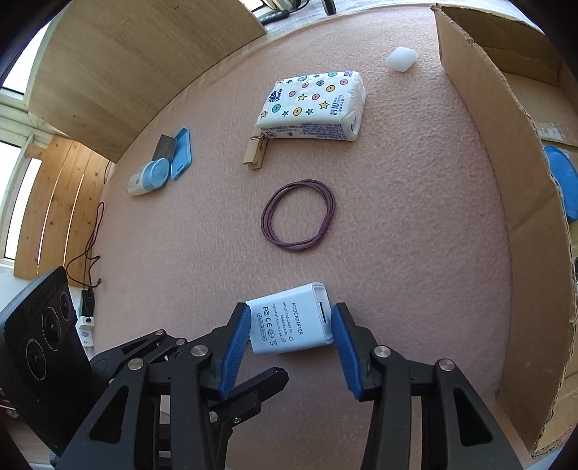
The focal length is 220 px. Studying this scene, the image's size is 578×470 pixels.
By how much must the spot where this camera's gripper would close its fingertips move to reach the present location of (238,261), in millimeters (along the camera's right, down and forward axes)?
(-40, -29, 36)

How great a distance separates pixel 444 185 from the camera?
103mm

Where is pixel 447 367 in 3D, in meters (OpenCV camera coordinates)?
(0.057, 0.042, 0.058)

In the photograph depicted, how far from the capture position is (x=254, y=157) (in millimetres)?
161

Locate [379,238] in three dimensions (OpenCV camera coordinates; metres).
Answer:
(0.051, -0.007, 0.119)

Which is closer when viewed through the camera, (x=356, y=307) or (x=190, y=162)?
(x=356, y=307)

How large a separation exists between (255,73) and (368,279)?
0.265 meters

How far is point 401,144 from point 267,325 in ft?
0.450

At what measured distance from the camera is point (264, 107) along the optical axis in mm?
145

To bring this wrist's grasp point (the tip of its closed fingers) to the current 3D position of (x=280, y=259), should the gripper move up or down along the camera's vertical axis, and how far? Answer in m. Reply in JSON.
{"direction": "up", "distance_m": 0.031}

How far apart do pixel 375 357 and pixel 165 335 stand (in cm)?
14.6

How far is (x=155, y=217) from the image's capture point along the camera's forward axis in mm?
247

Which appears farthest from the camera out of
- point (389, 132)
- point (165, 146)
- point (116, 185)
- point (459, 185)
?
point (116, 185)

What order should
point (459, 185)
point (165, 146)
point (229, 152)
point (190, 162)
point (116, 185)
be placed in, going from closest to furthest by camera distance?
1. point (459, 185)
2. point (229, 152)
3. point (190, 162)
4. point (165, 146)
5. point (116, 185)

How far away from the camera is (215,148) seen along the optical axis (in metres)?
0.208

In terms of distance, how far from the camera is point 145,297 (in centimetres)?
23.5

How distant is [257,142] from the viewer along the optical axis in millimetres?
162

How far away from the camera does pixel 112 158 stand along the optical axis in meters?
0.448

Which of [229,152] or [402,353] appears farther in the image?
[229,152]

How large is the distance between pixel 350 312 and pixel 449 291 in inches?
2.29

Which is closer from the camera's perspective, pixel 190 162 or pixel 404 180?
pixel 404 180

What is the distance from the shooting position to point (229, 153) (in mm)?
194

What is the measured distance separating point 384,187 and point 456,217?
4.7 centimetres

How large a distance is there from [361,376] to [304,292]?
0.178ft

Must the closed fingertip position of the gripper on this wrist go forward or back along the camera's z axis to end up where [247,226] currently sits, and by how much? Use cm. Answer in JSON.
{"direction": "forward", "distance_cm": 3.7}

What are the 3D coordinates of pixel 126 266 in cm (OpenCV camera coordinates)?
(-25.7, 2.5, 28.1)

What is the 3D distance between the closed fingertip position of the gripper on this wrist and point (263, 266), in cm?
4.1
